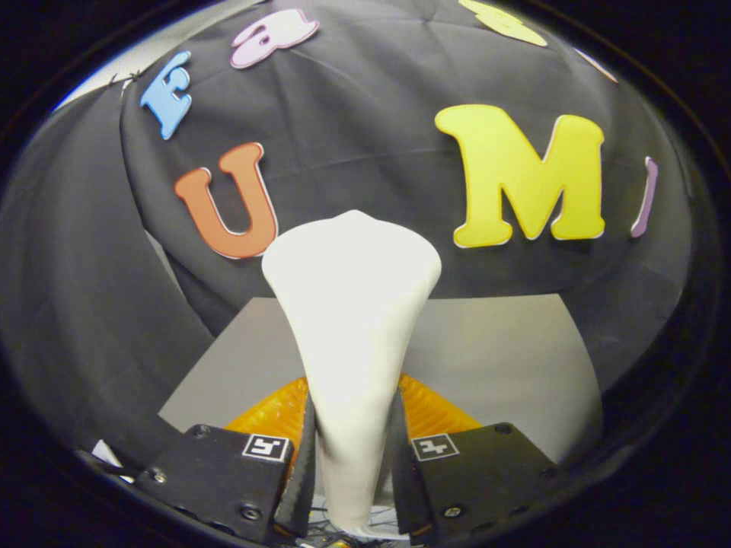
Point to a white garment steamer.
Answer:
(350, 304)

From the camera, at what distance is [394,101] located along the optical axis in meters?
0.31

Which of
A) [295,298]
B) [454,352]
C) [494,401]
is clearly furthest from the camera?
[454,352]

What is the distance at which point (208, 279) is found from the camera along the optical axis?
592 mm

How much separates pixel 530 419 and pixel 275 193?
1.795 feet

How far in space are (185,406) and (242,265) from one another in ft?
1.44

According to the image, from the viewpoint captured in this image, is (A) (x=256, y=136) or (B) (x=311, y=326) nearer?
(B) (x=311, y=326)

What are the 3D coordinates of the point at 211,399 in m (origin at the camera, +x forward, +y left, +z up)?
(0.198, 0.173, -0.163)

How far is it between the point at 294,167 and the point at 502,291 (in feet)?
1.66

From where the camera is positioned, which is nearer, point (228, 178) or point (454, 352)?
point (454, 352)

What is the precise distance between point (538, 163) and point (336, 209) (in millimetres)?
393

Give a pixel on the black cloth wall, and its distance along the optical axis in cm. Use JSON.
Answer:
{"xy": [358, 129], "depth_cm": 35.2}

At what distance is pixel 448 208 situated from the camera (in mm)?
404

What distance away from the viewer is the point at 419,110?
31.3 cm

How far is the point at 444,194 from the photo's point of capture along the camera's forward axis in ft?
1.28

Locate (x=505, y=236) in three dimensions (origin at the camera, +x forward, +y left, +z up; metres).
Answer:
(0.396, -0.259, 0.080)

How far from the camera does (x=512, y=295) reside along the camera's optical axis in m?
0.46

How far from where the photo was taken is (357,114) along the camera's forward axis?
334mm

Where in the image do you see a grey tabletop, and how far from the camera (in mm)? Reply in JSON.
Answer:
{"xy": [502, 358], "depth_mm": 197}

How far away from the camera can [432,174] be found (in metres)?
0.38
